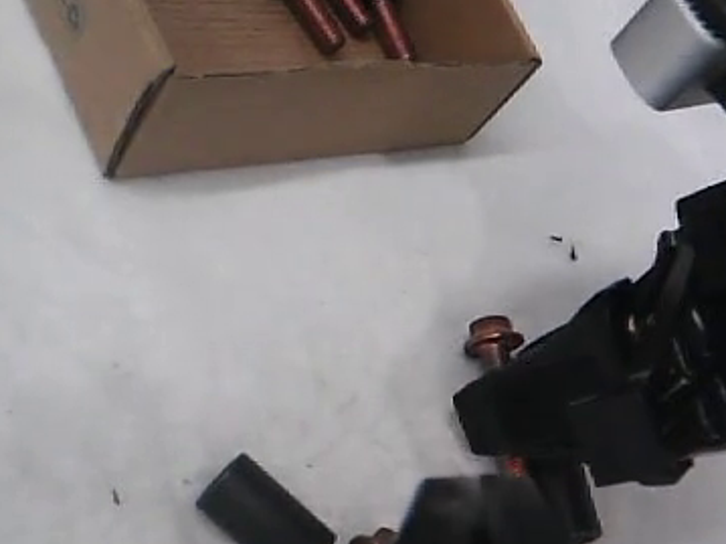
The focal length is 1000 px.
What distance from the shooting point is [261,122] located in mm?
308

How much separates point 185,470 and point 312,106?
0.116m

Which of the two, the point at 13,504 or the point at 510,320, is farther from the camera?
the point at 510,320

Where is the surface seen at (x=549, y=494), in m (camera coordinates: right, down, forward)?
(0.058, 0.070, 0.308)

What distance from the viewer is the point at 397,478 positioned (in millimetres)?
297

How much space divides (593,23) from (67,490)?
0.341 m

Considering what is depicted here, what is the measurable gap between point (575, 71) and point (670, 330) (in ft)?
0.773

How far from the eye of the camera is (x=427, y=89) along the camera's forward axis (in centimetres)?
33.6

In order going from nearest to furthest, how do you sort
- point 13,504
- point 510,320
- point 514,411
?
point 13,504, point 514,411, point 510,320

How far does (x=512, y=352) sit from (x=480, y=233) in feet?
0.180

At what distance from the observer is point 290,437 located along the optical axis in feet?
0.943

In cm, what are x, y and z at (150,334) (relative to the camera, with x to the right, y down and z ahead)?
(-5.8, 1.7, 28.3)

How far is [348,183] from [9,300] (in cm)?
12.3

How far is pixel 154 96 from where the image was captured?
27.4 cm

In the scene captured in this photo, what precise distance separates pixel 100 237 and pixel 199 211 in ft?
0.108

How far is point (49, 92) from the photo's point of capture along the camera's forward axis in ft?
1.012

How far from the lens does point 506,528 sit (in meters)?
0.099

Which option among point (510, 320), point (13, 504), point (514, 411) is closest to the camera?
point (13, 504)

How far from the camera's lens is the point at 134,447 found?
0.265m

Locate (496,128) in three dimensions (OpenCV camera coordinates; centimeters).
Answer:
(5.4, -5.9, 40.4)

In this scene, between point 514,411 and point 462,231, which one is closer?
point 514,411

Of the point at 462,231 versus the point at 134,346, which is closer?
the point at 134,346

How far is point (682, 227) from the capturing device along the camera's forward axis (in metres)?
0.258
